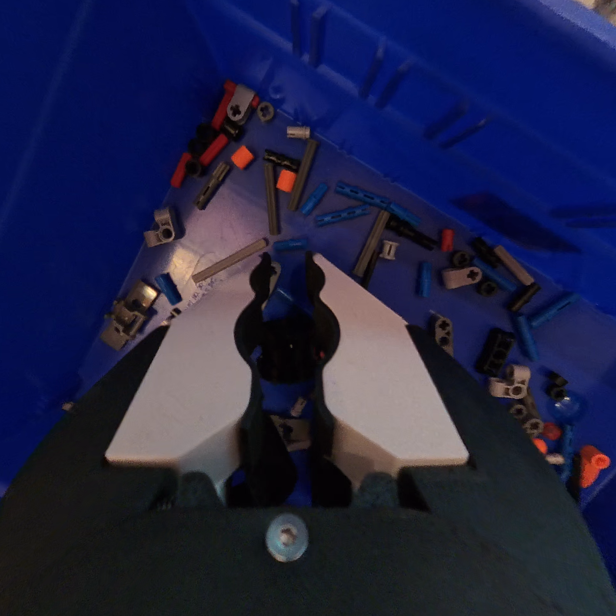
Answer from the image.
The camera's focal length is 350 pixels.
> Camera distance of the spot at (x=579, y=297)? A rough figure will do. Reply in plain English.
In this image, the depth of the spot at (x=579, y=297) is roughly 0.16 m.
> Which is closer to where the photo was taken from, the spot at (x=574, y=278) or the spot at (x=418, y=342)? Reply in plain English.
Of the spot at (x=574, y=278) and the spot at (x=418, y=342), the one in front from the camera's view is the spot at (x=418, y=342).
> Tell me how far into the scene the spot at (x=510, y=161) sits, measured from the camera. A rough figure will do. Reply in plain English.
From where the picture was taken, the spot at (x=510, y=161) is about 0.10 m away.
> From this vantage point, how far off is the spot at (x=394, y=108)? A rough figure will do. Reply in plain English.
The range from the camera to the spot at (x=394, y=108) is 0.10 m.
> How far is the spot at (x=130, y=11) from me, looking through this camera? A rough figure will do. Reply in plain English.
The spot at (x=130, y=11) is at a depth of 0.09 m.
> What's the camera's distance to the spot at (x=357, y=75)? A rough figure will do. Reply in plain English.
In camera coordinates, the spot at (x=357, y=75) has a depth of 0.10 m.
